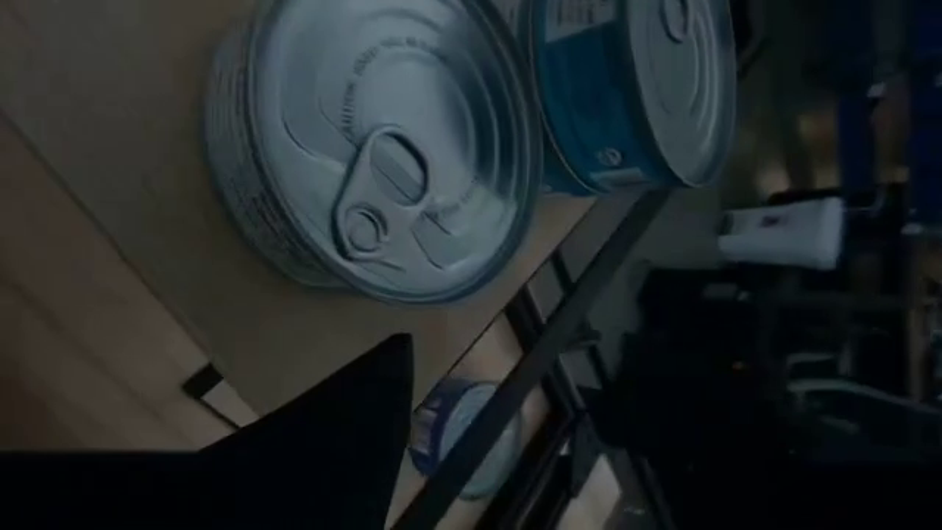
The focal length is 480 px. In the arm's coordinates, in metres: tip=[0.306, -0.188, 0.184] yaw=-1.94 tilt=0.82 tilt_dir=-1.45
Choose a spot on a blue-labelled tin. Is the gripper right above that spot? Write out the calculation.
Blue-labelled tin: pixel (633, 58)
Going straight down, the gripper lands at: (395, 326)
Error right in the image: about 0.031 m
Error up in the image: about 0.072 m
Image right, in the arm's axes = (cos(yaw), sin(yaw)) = (cos(-1.94), sin(-1.94)) = (-0.361, -0.933)
Image up, in the arm's axes = (-sin(yaw), cos(yaw)) = (0.933, -0.361)
Move = error right * image right + error up * image up = 0.031 * (-0.361, -0.933) + 0.072 * (0.933, -0.361) = (0.056, -0.055) m
New position = tip + move = (0.306, -0.188) + (0.056, -0.055) = (0.362, -0.243) m
Distance to move = sqrt(0.056^2 + (-0.055)^2) = 0.078 m
Lined up (within 0.02 m)? 0.078 >= 0.02, so no
